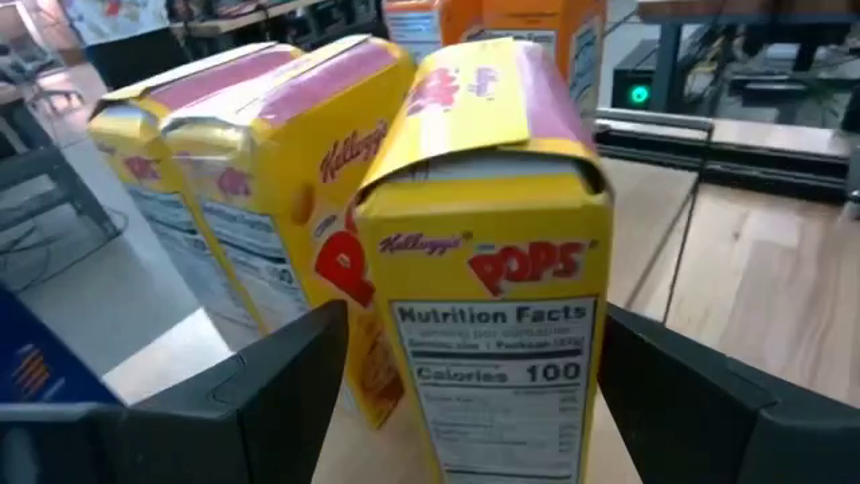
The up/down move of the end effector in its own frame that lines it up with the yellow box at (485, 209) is 3.8cm up.
